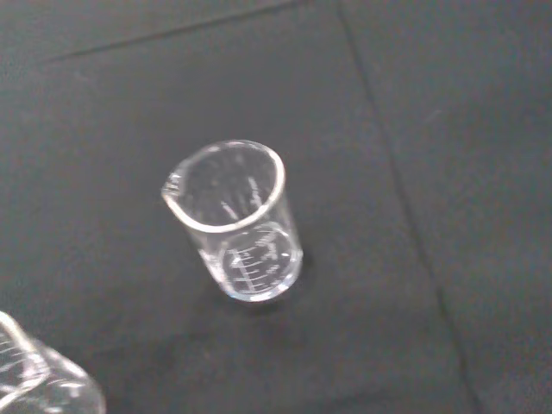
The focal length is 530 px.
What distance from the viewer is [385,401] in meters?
0.312

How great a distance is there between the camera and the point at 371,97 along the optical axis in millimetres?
460

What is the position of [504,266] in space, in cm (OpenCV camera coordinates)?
(14.8, 3.8, 34.9)

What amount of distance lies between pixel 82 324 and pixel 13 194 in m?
0.158

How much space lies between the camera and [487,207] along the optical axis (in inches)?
14.85

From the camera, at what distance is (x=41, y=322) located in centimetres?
38.2

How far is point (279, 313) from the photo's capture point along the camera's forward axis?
1.164 ft

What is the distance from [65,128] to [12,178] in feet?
0.219

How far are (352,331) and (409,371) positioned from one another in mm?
42

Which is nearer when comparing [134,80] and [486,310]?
[486,310]

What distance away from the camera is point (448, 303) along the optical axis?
0.341m

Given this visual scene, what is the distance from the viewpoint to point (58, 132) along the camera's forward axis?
0.500m

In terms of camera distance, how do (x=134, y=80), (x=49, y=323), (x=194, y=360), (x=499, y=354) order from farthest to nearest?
(x=134, y=80)
(x=49, y=323)
(x=194, y=360)
(x=499, y=354)

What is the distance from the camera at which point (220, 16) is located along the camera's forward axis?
1.861ft

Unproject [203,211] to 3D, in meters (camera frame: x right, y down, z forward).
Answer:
(-0.048, 0.003, 0.339)

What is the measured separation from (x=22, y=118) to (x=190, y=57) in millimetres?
174

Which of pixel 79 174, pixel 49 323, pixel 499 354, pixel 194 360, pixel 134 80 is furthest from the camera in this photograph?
pixel 134 80

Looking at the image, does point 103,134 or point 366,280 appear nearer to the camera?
point 366,280

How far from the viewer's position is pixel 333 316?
0.347 m

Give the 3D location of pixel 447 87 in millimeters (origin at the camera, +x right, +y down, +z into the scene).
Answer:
(144, -103, 452)

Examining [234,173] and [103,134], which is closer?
[234,173]

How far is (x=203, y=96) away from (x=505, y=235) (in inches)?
11.43

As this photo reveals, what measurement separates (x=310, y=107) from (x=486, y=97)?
0.478 feet
